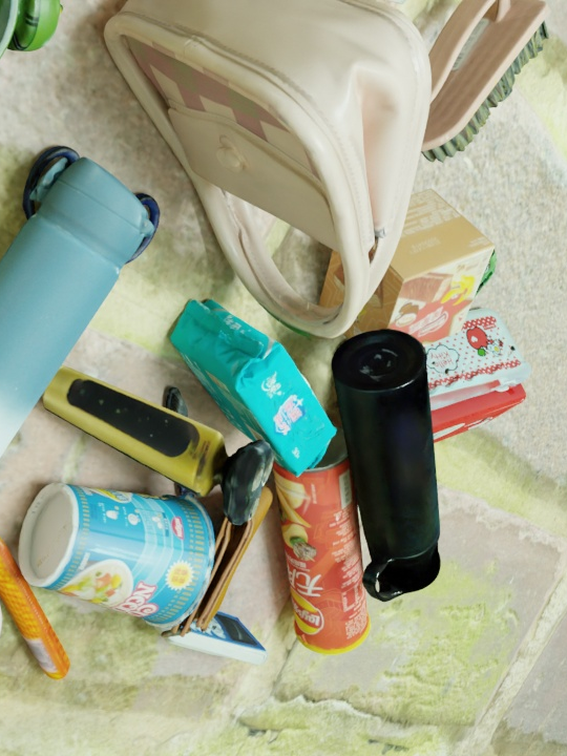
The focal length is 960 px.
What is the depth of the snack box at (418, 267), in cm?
74.5
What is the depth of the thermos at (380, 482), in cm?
75.4
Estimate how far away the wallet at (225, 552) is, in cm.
74.5
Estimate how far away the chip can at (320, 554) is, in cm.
83.7
